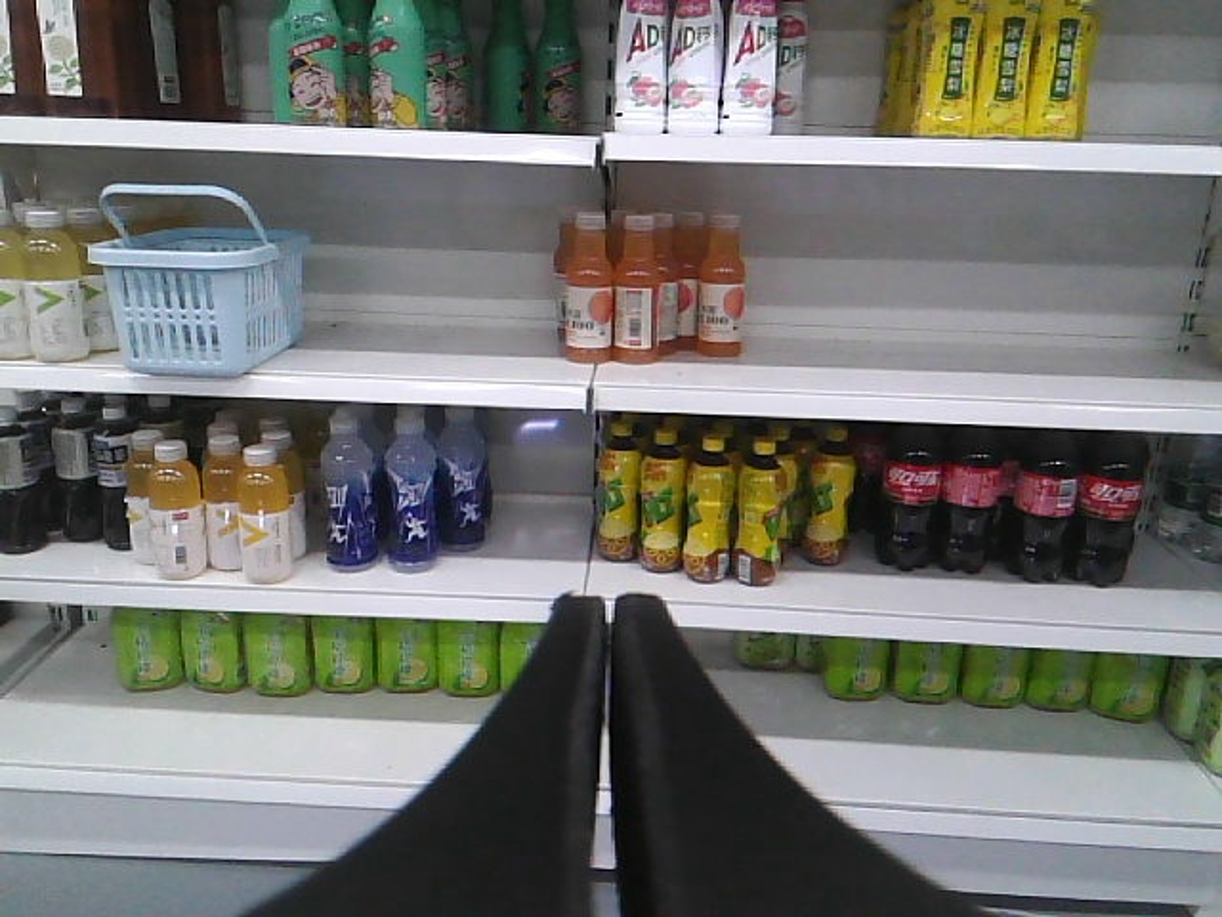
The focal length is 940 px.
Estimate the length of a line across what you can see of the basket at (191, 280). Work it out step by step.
Physical span ≈ 25.5 cm
Opposite edges: (106, 276), (303, 286)
Span in pixels = √((303 − 106)² + (286 − 276)²) = 197 px
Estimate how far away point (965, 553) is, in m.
1.14
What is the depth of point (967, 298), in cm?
127.3
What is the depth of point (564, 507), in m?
1.54
